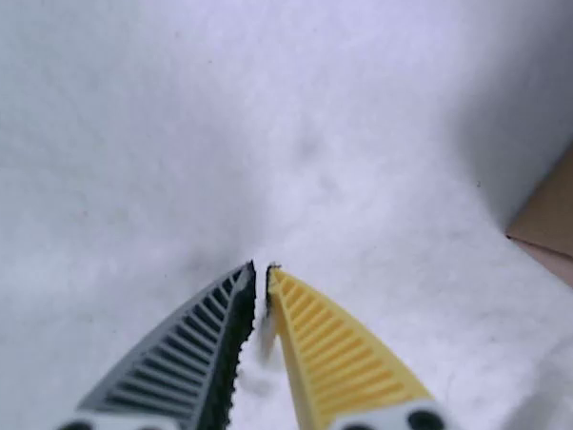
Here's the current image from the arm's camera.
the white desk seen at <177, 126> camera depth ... 13 cm
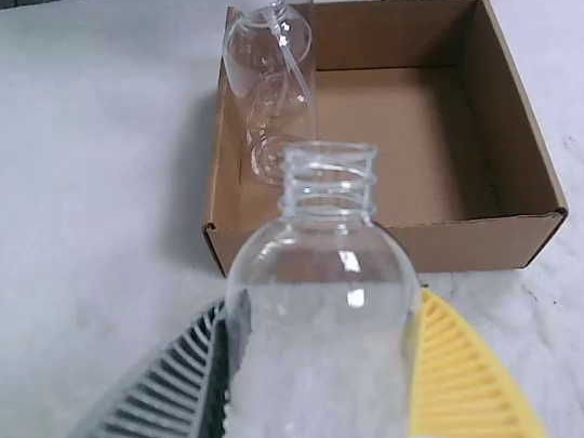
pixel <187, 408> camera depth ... 9 cm
